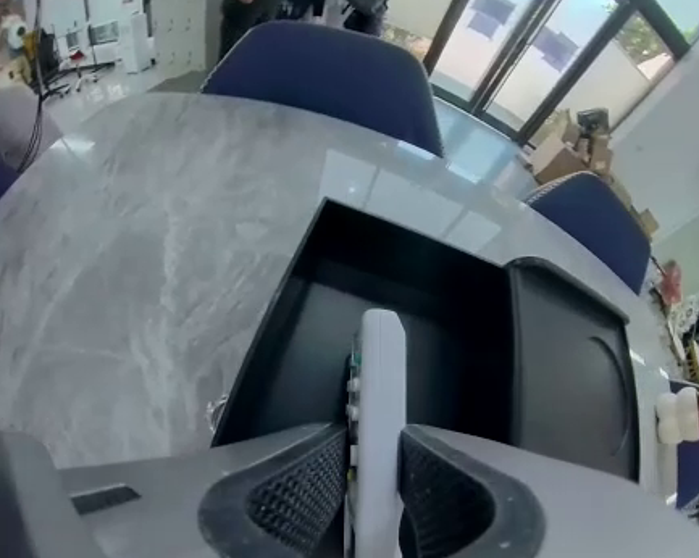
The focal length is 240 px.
Tell me the distance between the spot at (x=305, y=226) and the spot at (x=493, y=223).
(a) 38.0 centimetres
(b) 13.3 centimetres
(c) 7.9 centimetres
(d) 22.5 centimetres
(d) 22.5 centimetres
Measure the spot at (x=517, y=115) to the spot at (x=572, y=416), straight line.
(a) 845.3 centimetres
(b) 396.5 centimetres
(c) 186.0 centimetres
(d) 87.2 centimetres
(b) 396.5 centimetres
distance from camera to the spot at (x=517, y=303)?
(a) 7.9 centimetres
(b) 16.2 centimetres
(c) 5.6 centimetres
(d) 11.3 centimetres
(d) 11.3 centimetres
So how far away from us is the spot at (x=305, y=226) in this picture?
(a) 19.9 centimetres
(b) 12.5 centimetres
(a) 19.9 centimetres
Can you tell me which is farther away, the spot at (x=572, y=416) or the spot at (x=517, y=115)?
(a) the spot at (x=517, y=115)
(b) the spot at (x=572, y=416)
(a) the spot at (x=517, y=115)
Guess how far the spot at (x=493, y=223) is from the lens.
(a) 9.2 centimetres
(b) 27.2 centimetres
(c) 15.8 centimetres
(d) 46.8 centimetres
(b) 27.2 centimetres
Is the spot at (x=372, y=137) out past 54 centimetres from the camera?
(a) No
(b) Yes
(a) No
Say the depth of the spot at (x=523, y=170).
(a) 165.1 centimetres
(b) 240.8 centimetres
(c) 113.2 centimetres
(b) 240.8 centimetres
